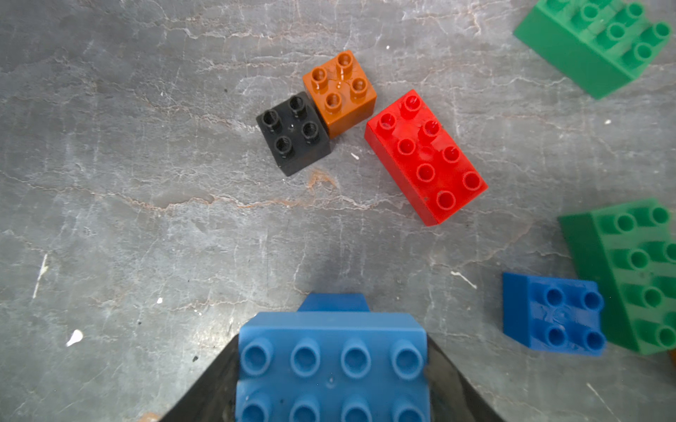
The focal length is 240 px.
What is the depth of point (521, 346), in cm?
12.8
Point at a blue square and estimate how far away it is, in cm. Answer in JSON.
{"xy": [552, 308], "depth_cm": 10.9}
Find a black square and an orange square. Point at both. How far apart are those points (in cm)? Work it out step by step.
Black square: pixel (292, 128), depth ≈ 13.1 cm
Orange square: pixel (339, 87), depth ≈ 13.2 cm
Difference across the image ≈ 3.4 cm
Depth difference = 13.2 − 13.1 = 0.1 cm
Straight-line distance = √(difference across the image² + depth difference²) = √(3.4² + 0.1²) = 3.4 cm
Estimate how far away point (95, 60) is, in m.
0.166
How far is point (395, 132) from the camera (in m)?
0.128
